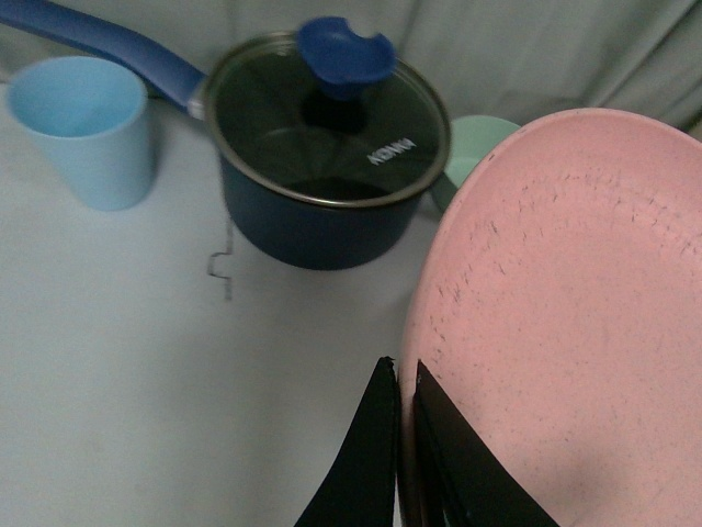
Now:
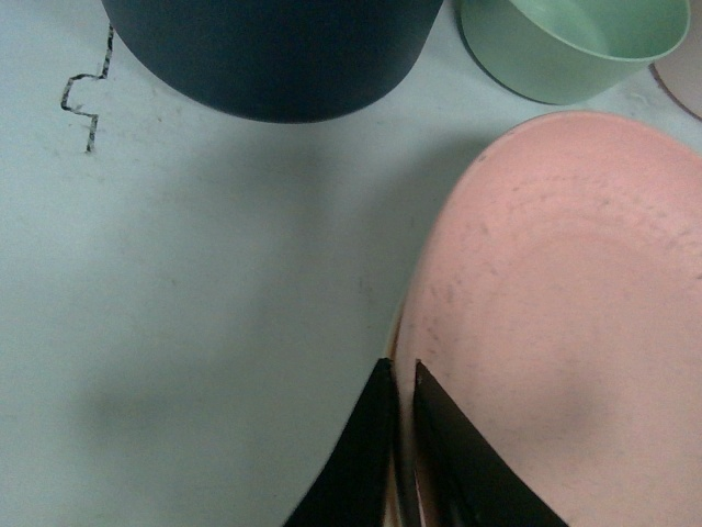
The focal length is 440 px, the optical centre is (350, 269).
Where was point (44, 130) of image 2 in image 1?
[203, 289]
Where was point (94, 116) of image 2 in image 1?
[229, 278]
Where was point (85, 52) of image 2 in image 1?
[216, 238]
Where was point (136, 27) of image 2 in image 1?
[254, 230]
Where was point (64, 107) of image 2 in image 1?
[210, 274]
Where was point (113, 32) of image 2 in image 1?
[231, 223]
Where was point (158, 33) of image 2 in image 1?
[270, 234]
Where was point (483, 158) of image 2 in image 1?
moved
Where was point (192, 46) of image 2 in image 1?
[290, 241]
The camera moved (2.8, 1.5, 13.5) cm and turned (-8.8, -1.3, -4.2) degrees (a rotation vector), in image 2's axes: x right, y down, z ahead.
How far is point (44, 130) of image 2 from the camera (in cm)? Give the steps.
Match in image 1: (203, 289)
Lens distortion: small
Without the rotation = (203, 289) rotated by (8.8, 1.3, 4.2) degrees = (214, 211)
Shift in x = 214 − 44 = 170 px
Pixels from centre = 214 − 350 = -136 px
Depth = (focal length × move right − pixels from centre × move ahead) / shift = (440 × 2.8 − (-136) × 13.5) / 170 = (1232 − (-1836)) / 170 = 3068 / 170 = 18.0 cm
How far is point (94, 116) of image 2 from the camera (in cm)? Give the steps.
Match in image 1: (229, 278)
Lens distortion: small
Without the rotation = (229, 278) rotated by (8.8, 1.3, 4.2) degrees = (241, 202)
Shift in x = 241 − 94 = 147 px
Pixels from centre = 241 − 350 = -109 px
Depth = (focal length × move right − pixels from centre × move ahead) / shift = (440 × 2.8 − (-109) × 13.5) / 147 = (1232 − (-1471.5)) / 147 = 2703.5 / 147 = 18.4 cm
